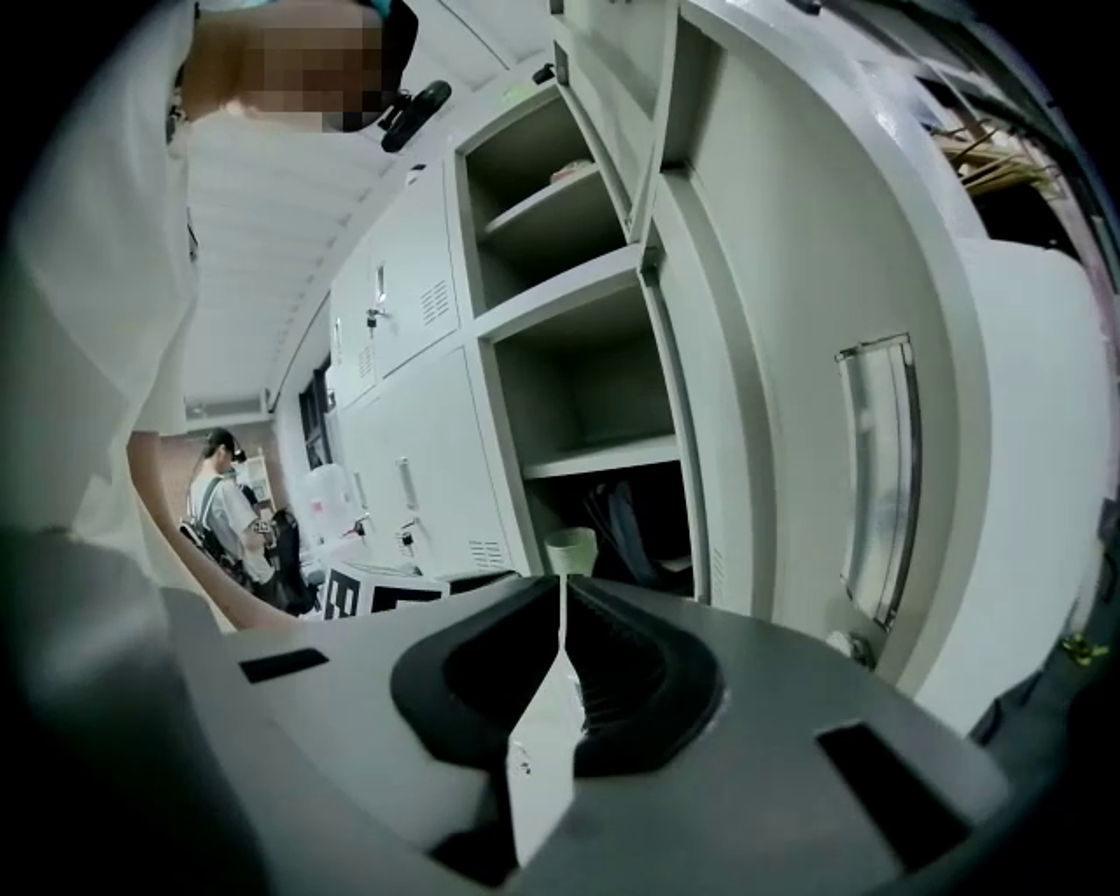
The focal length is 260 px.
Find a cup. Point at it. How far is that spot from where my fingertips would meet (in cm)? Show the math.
Where the fingertips would meet: at (545, 573), depth: about 10.7 cm
Cup: at (569, 552), depth: about 36.6 cm
Ahead = object depth - fingertip depth = 36.6 - 10.7 = 25.9 cm
Right of the fingertips: about 1.9 cm
Down from the fingertips: about 9.5 cm
Total distance = sqrt(ahead^2 + right^2 + down^2) = sqrt(25.9^2 + 1.9^2 + 9.5^2) = 27.7 cm
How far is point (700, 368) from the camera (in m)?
0.20
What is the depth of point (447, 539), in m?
0.47
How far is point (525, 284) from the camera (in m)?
0.51
